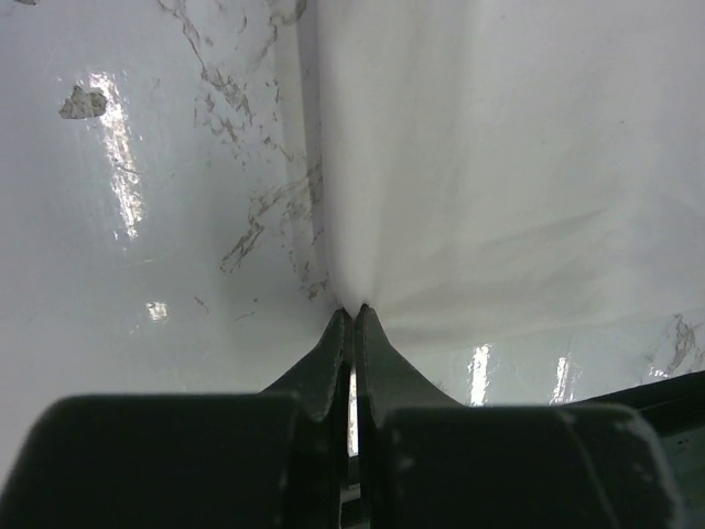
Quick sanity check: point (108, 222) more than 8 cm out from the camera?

Yes

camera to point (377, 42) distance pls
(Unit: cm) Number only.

11.9

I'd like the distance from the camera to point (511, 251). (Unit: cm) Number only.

15.7

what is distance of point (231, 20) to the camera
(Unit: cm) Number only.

11.0

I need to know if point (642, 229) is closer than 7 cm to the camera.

No

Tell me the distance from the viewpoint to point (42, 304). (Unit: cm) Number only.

12.2

